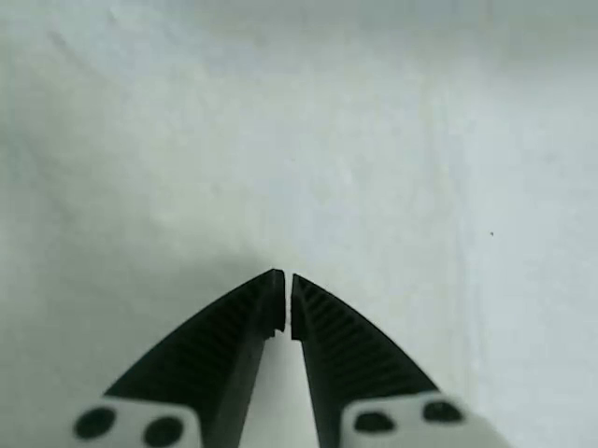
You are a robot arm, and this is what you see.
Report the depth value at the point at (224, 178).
about 14.1 centimetres
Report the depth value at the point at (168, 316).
about 13.6 centimetres
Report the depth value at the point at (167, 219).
about 13.9 centimetres
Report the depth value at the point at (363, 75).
about 14.8 centimetres
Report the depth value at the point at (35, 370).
about 13.2 centimetres
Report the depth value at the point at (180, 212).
about 14.0 centimetres
